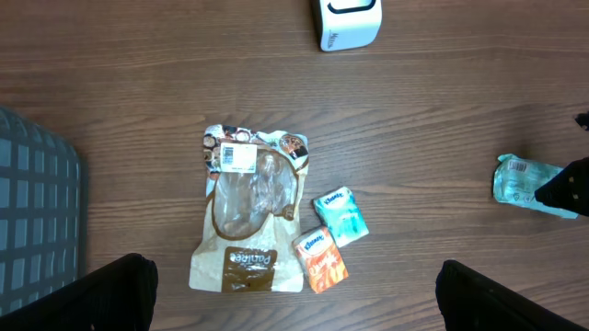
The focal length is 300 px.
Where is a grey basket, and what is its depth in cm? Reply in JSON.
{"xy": [43, 188], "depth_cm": 31.1}
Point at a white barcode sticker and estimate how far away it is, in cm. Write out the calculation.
Position in the image: (237, 153)
Endpoints: (220, 156), (256, 159)
Span in the image = sqrt((256 - 220)**2 + (159 - 156)**2) = 36 px
Physical span ~ 4.9 cm
Depth = focal length * physical span / span in the image = 300 * 4.9 / 36 = 40.8 cm
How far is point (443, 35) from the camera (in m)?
0.50
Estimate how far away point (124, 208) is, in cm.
42.1
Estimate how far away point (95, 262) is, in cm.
40.8
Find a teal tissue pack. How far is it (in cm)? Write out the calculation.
Position in the image: (336, 207)
Endpoints: (330, 193), (353, 240)
Span in the image = sqrt((353 - 330)**2 + (240 - 193)**2) = 52 px
Physical span ~ 7.2 cm
Depth = focal length * physical span / span in the image = 300 * 7.2 / 52 = 41.5 cm
